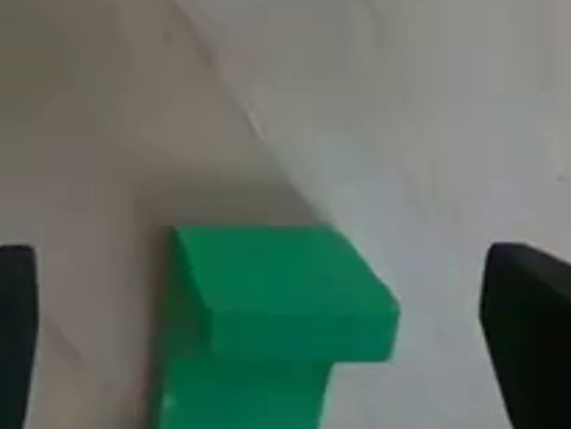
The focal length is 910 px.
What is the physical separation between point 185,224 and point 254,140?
1.9 cm

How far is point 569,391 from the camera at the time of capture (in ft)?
0.313

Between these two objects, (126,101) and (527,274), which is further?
(126,101)

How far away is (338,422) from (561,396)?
8.5 centimetres

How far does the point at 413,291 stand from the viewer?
0.562ft

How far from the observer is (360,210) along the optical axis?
162mm

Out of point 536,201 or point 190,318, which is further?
point 536,201

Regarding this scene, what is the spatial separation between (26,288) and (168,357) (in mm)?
62

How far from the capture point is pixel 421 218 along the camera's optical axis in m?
0.166

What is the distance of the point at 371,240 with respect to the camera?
16.5cm

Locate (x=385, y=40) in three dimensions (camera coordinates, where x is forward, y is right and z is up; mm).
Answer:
(152, 16, 29)

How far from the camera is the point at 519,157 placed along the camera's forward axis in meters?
0.167

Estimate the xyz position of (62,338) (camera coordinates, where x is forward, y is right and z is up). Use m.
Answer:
(0.156, -0.039, -0.022)

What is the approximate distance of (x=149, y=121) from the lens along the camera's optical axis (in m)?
0.146

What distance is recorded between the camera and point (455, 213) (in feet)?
0.551

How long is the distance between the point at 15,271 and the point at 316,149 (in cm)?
7.1

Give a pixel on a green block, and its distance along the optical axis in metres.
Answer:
(246, 427), 0.157 metres
